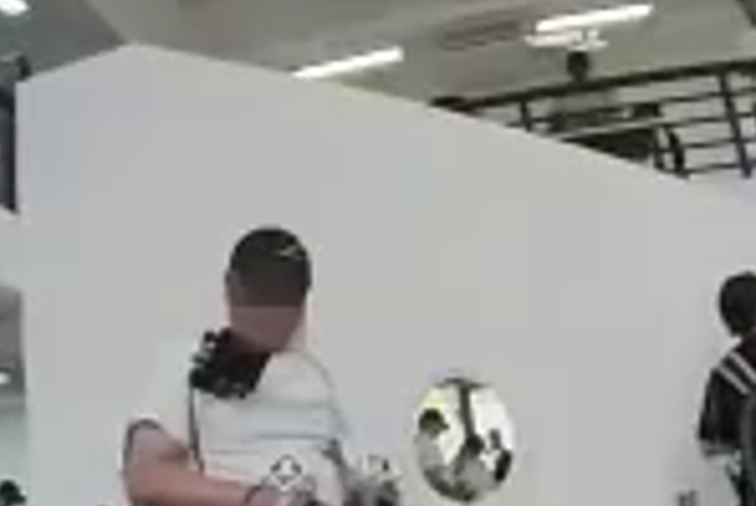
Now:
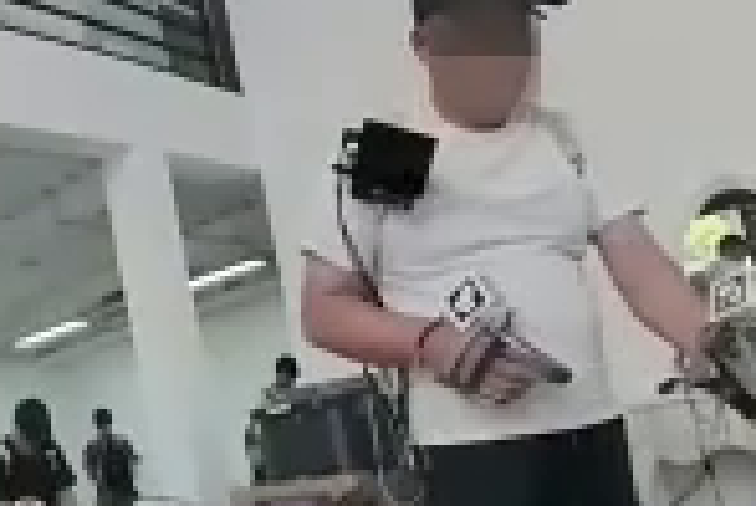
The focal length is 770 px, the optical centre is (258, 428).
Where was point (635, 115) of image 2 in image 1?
[383, 301]
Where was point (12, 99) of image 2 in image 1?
out of view
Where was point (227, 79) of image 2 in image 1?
[4, 195]
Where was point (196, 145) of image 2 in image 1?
out of view
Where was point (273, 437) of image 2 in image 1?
out of view
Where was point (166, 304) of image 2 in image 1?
out of view
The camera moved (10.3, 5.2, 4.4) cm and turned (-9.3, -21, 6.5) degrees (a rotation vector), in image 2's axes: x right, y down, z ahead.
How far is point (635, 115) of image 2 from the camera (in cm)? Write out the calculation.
Same point in image 1: (383, 301)
Lens distortion: too large to triangulate
Depth ≈ 289.0 cm
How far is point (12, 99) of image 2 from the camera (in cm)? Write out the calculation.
Same point in image 1: out of view, so can't triangulate
Depth ≈ 301.8 cm
